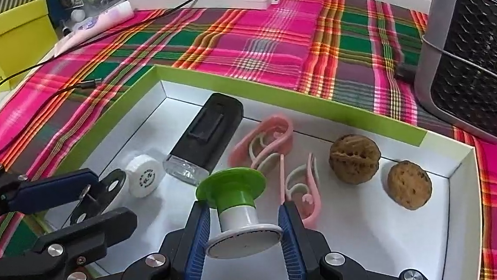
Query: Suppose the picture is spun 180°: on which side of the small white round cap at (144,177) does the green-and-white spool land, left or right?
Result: left
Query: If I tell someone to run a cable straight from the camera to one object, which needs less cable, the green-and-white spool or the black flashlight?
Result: the green-and-white spool
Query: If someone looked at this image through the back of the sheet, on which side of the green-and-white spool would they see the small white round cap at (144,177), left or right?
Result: right
